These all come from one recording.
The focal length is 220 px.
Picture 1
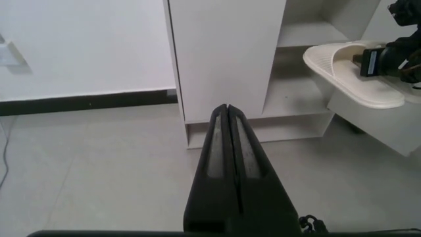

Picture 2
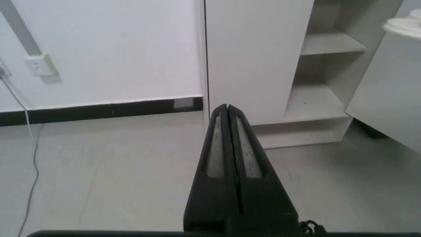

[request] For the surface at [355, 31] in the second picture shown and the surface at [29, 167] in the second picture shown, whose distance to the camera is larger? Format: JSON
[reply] {"answer": "surface at [29, 167] in the second picture shown"}
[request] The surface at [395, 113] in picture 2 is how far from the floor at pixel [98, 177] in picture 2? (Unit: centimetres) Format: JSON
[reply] {"answer_cm": 90.6}
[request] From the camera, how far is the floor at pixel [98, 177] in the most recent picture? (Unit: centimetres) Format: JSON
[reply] {"answer_cm": 71.0}
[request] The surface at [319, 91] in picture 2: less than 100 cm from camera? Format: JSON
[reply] {"answer": true}
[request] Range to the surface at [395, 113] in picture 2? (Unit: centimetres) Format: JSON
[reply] {"answer_cm": 55.9}
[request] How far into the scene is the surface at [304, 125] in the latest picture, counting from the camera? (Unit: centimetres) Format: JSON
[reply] {"answer_cm": 80.9}
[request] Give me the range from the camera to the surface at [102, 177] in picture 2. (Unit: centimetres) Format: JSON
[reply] {"answer_cm": 71.0}
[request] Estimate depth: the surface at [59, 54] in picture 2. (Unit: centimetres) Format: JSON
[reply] {"answer_cm": 72.5}
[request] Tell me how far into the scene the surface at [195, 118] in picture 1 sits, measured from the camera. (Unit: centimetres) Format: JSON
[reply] {"answer_cm": 63.0}
